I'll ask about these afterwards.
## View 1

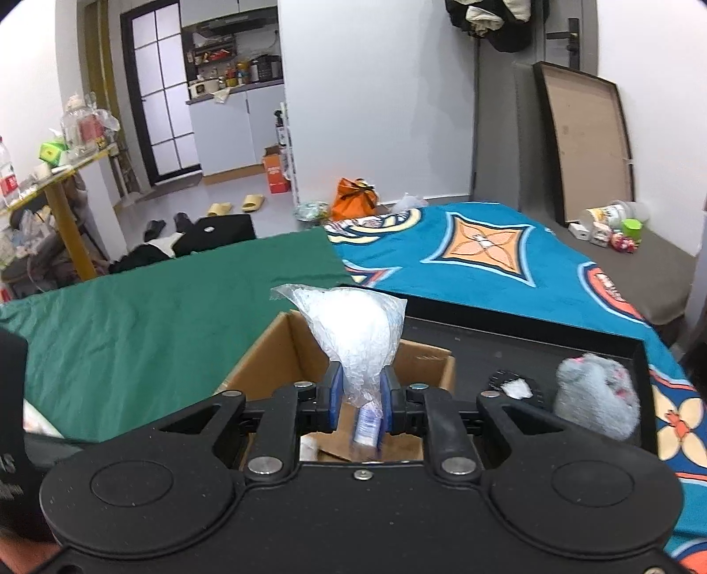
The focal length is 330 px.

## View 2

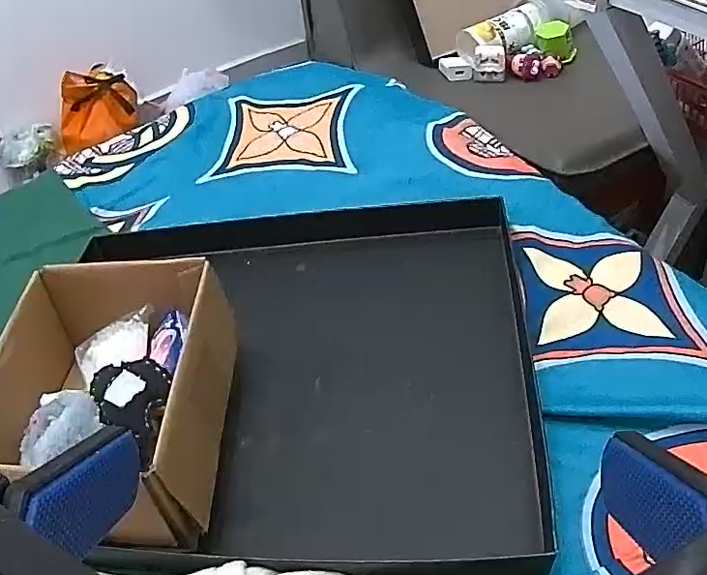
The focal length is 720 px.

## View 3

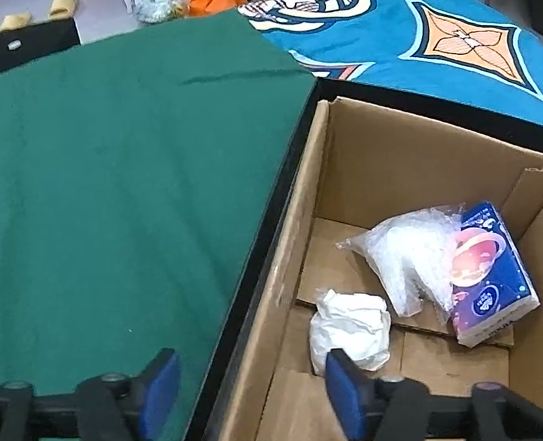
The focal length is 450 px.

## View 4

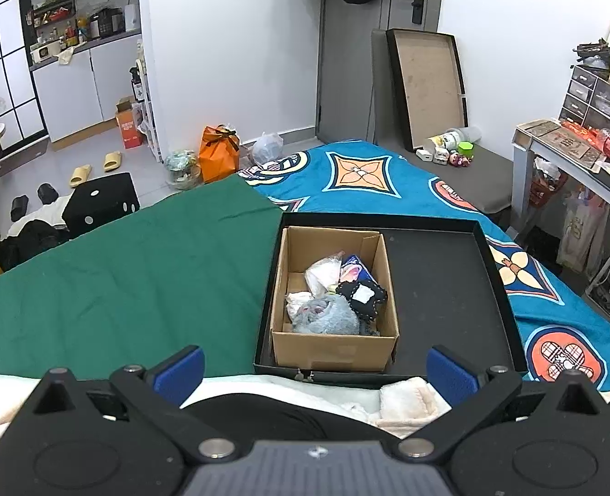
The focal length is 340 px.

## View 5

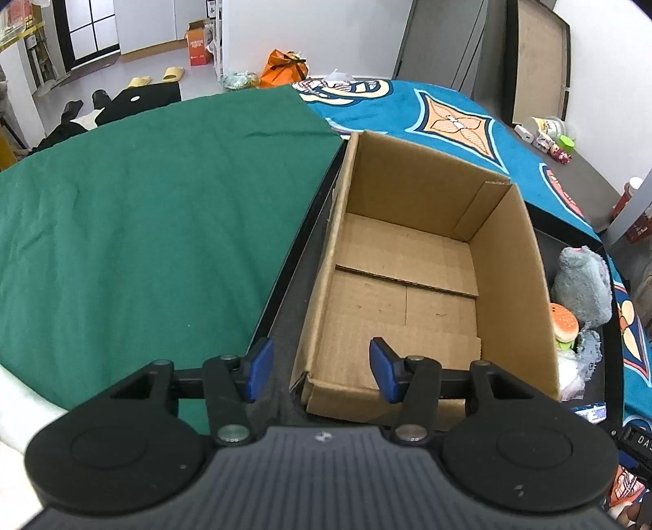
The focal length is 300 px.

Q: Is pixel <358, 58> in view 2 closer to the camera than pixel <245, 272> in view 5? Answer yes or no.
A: No.
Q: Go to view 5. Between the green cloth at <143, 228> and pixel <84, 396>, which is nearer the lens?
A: pixel <84, 396>
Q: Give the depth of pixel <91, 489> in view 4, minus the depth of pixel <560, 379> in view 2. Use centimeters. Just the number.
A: -47.7
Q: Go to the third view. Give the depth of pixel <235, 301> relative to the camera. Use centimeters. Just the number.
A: 23.3
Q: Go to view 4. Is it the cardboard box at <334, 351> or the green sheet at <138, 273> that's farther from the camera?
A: green sheet
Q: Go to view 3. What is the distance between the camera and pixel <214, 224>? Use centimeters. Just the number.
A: 30.8
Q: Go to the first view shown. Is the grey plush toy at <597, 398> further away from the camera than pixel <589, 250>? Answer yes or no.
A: No.
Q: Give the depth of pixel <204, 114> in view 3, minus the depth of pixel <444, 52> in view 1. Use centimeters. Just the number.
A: -80.9
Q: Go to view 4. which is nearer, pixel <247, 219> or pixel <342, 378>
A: pixel <342, 378>
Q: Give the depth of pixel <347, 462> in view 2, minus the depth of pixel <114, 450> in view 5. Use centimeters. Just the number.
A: 44.1
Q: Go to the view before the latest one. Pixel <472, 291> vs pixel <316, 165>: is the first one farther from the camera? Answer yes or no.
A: No.
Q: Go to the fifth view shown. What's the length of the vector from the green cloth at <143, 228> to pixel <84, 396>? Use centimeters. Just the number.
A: 17.9
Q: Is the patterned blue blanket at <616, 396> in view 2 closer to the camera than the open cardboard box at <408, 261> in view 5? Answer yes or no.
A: No.
